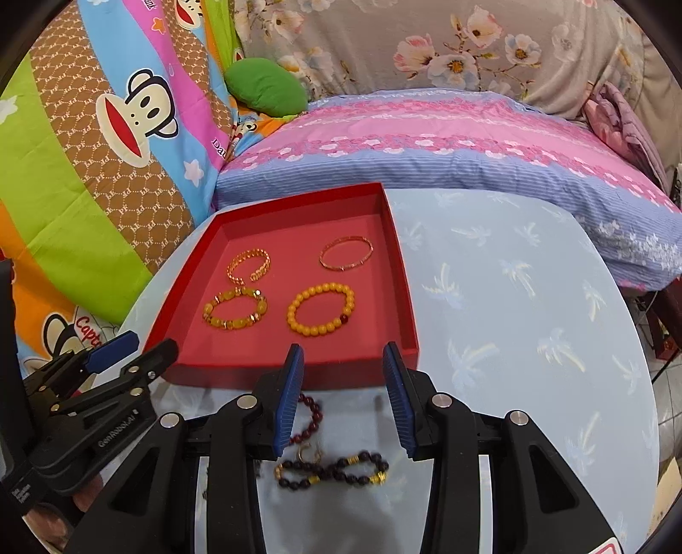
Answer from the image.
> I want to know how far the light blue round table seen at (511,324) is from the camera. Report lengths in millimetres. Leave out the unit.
198
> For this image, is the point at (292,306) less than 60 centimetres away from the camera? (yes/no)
Yes
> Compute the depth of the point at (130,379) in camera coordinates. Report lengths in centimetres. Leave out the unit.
10.4
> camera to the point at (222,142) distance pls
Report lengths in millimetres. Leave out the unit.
537
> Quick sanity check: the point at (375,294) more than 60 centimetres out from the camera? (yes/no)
No
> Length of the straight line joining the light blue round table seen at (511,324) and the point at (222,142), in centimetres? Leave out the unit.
68.4
